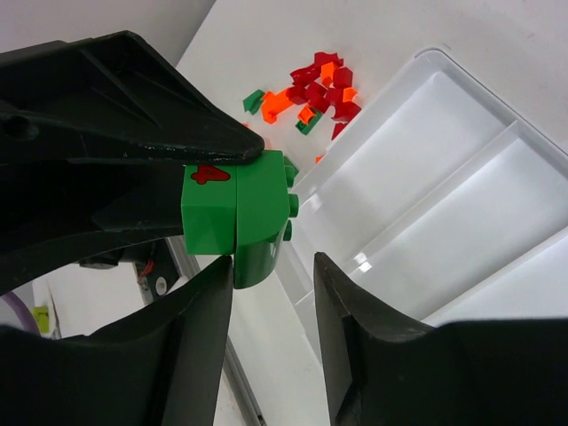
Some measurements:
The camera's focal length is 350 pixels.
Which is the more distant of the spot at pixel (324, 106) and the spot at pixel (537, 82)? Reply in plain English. That's the spot at pixel (324, 106).
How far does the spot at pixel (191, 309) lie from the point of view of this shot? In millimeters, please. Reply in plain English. It's roughly 87 mm from the lens.
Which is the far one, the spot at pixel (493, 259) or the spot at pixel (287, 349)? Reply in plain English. The spot at pixel (287, 349) is further.
